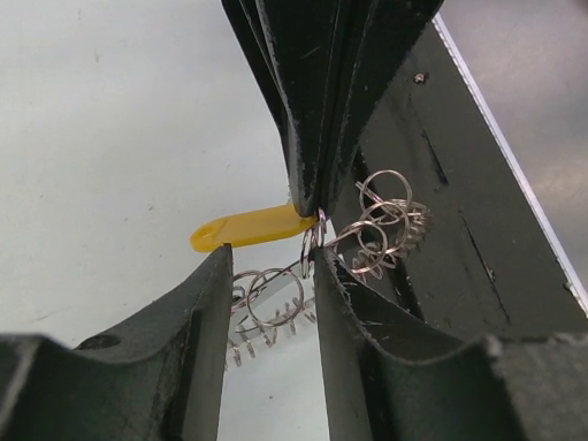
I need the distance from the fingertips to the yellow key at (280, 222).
around 2.5 cm
